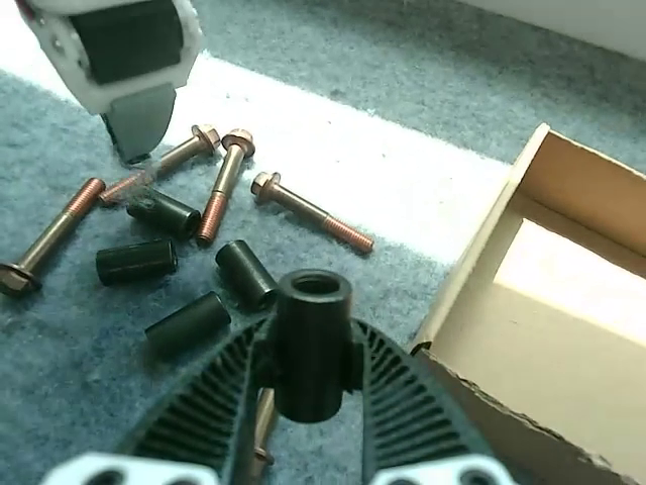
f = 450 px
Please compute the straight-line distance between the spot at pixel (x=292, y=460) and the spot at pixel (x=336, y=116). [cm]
21.2 cm

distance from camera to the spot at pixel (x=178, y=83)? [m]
0.161 m

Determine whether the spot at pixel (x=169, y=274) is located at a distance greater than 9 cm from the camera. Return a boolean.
true

